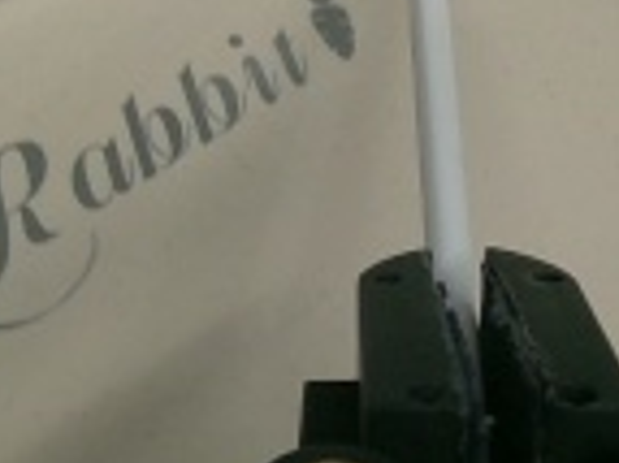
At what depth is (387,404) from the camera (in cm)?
7.3

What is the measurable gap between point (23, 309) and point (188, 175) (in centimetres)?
4.0

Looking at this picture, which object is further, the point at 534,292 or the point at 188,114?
the point at 188,114

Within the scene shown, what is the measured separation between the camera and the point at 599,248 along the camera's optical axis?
18.7 cm

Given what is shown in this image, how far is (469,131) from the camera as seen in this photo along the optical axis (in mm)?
197

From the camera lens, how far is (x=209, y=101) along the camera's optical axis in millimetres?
194

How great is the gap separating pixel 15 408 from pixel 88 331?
18mm

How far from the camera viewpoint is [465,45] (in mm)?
209

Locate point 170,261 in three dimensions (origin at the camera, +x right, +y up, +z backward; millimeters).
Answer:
(-25, -6, -176)

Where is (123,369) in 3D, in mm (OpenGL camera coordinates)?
(-32, -24, -164)

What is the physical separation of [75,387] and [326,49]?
0.291 feet

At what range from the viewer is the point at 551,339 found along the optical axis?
0.081 m

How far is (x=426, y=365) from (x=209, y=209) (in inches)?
4.30

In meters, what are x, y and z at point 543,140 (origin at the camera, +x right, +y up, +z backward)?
(0.050, 0.019, -0.199)

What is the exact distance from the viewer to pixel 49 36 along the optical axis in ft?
0.646

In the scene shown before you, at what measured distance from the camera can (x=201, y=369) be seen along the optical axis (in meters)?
0.166

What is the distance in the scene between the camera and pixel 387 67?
0.203 m

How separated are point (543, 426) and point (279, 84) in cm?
13.6
